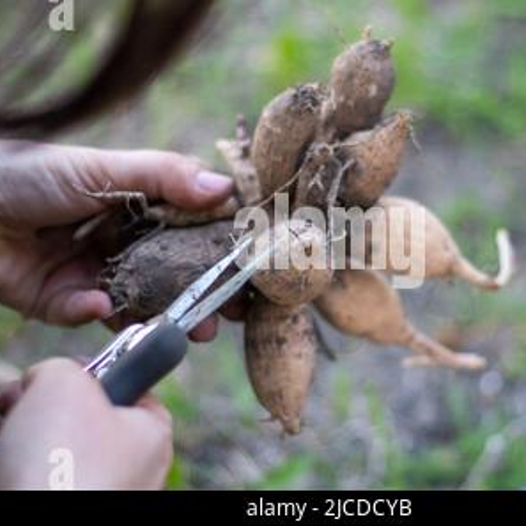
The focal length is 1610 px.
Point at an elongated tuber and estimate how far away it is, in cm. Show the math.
Position in the image: (381, 317)
Opposite edges: (330, 287), (475, 369)
Span in pixels = √((475 - 330)² + (369 - 287)²) = 167 px
Physical span ≈ 8.1 cm
Depth = focal length · physical span / span in pixels = 1610 · 8.1 / 167 = 78.1 cm
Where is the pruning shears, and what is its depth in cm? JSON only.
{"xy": [153, 342], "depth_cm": 64.1}
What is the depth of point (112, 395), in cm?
64.1
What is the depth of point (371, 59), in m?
0.728
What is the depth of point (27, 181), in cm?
79.2
